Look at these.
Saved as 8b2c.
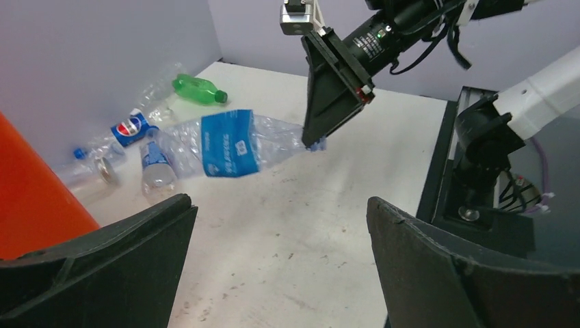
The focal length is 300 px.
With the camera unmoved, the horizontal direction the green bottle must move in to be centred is right.
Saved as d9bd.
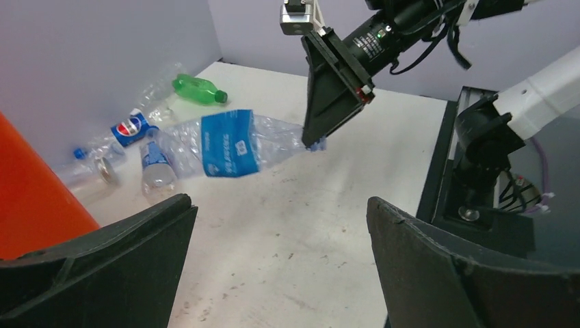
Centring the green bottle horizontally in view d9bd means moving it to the right.
